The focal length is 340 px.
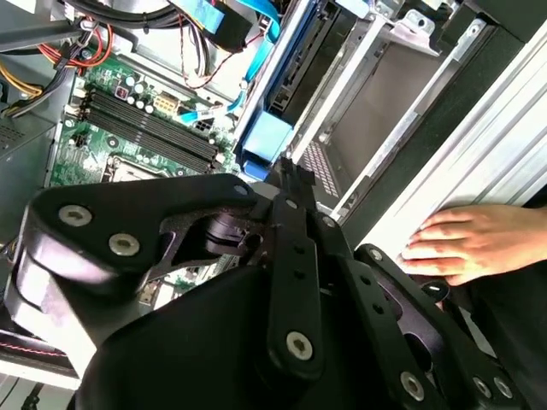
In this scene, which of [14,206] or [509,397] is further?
[14,206]

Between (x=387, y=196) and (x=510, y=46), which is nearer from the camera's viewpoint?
(x=510, y=46)

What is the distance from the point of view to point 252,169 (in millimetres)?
211

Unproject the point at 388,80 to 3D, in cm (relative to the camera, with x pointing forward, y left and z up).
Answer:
(28.2, -9.7, 10.3)

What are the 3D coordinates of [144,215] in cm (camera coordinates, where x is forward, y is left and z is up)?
(8.0, 3.0, -0.3)

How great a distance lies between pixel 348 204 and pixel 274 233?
0.441 feet

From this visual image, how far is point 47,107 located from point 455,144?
442mm

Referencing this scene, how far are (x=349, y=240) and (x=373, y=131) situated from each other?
0.319 ft

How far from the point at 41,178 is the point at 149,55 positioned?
19.1cm

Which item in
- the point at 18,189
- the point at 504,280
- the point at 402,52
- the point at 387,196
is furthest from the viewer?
the point at 504,280

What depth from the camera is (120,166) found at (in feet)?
1.20

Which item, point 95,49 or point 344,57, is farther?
point 95,49

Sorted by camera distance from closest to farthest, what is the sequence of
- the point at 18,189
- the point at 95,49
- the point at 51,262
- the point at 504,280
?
the point at 51,262 < the point at 95,49 < the point at 18,189 < the point at 504,280

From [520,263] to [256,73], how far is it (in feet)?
1.24

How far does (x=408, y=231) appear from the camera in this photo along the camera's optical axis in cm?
44.4

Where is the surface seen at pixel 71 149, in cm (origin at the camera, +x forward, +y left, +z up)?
(35.9, 21.5, 5.7)

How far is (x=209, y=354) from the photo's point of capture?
6.2 centimetres

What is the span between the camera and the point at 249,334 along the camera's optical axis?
0.229 ft

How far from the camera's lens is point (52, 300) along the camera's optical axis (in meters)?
0.07

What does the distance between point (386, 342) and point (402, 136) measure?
0.15 meters

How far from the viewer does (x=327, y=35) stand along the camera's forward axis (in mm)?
180

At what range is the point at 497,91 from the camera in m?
0.35

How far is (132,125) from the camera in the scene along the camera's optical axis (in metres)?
0.34
